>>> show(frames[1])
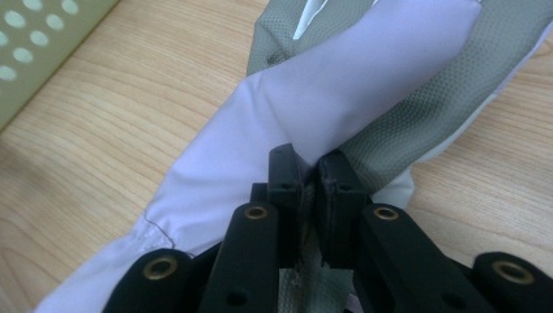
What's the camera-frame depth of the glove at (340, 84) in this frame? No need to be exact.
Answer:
About 8 cm from the camera.
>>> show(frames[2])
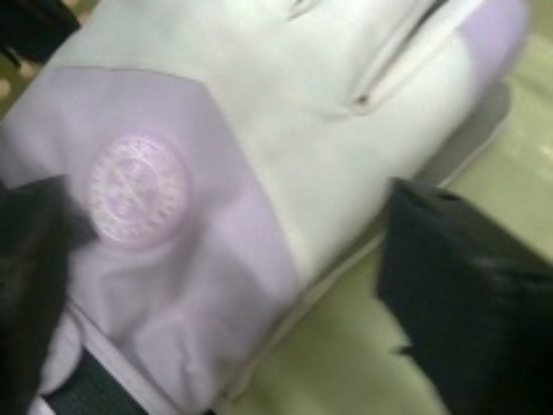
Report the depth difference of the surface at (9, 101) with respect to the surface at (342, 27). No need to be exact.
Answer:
Around 7 cm deeper.
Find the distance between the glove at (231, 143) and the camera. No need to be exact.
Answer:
Approximately 14 cm.
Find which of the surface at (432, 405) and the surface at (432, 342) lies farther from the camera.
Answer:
The farther one is the surface at (432, 405).
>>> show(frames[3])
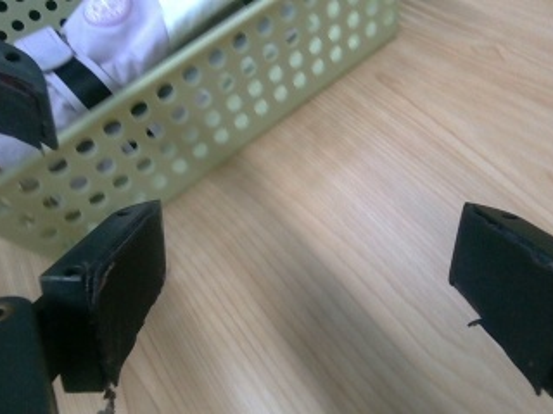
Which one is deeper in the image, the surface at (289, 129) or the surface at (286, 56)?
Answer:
The surface at (289, 129) is farther.
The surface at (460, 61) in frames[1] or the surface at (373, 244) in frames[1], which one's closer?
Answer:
The surface at (373, 244) in frames[1] is nearer.
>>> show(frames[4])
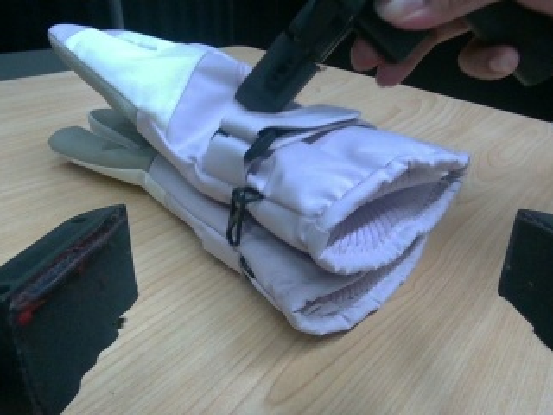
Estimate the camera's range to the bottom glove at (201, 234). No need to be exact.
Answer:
I'd estimate 19 cm.
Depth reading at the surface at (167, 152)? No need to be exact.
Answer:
I'd say 19 cm.
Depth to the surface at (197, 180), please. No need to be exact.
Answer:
18 cm.
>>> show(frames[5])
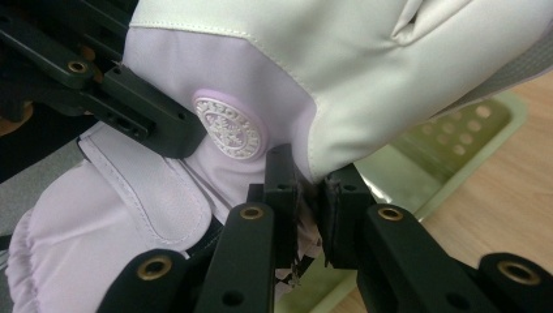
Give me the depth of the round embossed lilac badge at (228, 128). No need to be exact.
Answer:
9 cm or so.
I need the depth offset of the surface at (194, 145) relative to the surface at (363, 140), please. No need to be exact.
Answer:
Just about 2 cm.
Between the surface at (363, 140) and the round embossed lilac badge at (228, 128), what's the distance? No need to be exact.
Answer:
About 4 cm.
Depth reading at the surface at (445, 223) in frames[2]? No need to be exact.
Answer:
9 cm from the camera.
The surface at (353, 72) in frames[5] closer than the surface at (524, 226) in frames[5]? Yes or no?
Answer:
Yes
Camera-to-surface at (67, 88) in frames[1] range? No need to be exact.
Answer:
Estimated at 19 cm.
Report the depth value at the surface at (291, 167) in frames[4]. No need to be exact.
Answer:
15 cm, roughly.
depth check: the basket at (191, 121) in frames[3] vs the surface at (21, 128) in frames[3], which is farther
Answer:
The basket at (191, 121) in frames[3] is further away.
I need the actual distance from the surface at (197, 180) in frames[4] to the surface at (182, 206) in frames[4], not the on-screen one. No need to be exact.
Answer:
3 cm or so.
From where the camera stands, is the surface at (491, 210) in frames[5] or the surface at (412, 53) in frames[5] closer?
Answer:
The surface at (412, 53) in frames[5] is nearer the lens.
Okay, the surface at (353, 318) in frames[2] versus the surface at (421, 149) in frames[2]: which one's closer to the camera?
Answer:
The surface at (421, 149) in frames[2] is the nearer one.
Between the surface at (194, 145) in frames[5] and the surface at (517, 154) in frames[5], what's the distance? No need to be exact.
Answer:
My estimate is 27 cm.
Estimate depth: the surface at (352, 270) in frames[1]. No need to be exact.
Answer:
8 cm from the camera.
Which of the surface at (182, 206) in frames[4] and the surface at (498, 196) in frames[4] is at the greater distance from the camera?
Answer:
The surface at (498, 196) in frames[4] lies farther out.
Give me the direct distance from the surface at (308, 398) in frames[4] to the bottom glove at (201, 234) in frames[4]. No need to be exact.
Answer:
Estimated: 9 cm.
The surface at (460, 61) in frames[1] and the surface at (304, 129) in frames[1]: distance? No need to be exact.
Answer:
I get 6 cm.
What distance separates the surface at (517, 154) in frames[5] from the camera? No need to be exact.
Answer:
It's 24 cm away.
